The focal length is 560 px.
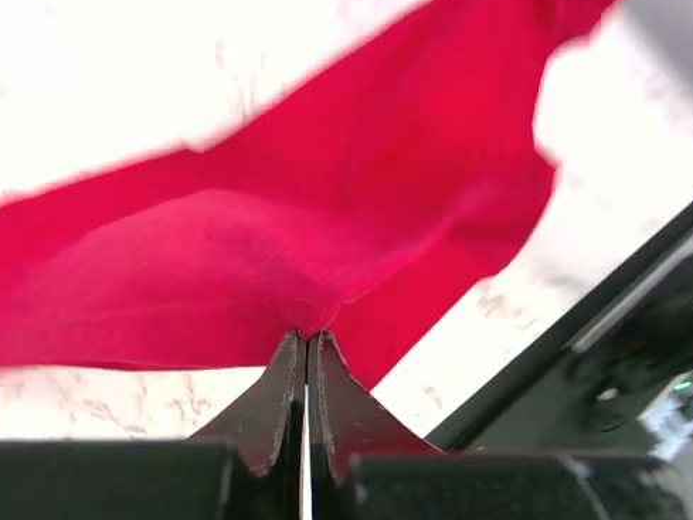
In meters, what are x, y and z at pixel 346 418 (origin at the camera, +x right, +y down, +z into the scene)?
(0.000, 0.025, 0.087)

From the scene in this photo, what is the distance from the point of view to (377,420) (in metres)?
0.087

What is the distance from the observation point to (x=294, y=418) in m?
0.090

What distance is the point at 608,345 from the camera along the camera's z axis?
52.1 centimetres

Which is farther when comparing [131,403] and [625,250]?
[625,250]

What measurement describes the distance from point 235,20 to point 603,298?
44.1 cm

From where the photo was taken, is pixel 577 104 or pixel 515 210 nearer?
pixel 515 210

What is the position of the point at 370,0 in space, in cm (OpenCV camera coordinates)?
(2.4, -26.5, 57.4)

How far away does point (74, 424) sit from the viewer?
0.393 m

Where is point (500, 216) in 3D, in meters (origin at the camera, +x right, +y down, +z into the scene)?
(0.141, -0.040, 0.520)

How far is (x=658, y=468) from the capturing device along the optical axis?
34 mm

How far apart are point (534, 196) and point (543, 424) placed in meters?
0.210

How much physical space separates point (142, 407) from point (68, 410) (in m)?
0.053

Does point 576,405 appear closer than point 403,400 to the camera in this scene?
No

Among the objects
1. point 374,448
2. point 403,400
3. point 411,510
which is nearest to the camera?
point 411,510

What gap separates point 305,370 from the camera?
11.5 centimetres

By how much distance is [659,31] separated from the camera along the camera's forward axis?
2.223ft

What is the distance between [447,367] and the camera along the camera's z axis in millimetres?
482

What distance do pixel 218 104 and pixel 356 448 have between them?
469mm

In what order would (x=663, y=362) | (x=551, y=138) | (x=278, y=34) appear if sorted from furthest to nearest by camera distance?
(x=551, y=138) → (x=278, y=34) → (x=663, y=362)

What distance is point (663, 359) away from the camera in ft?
1.629

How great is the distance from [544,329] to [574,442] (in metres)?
0.102

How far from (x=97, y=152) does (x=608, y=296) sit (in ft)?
1.601
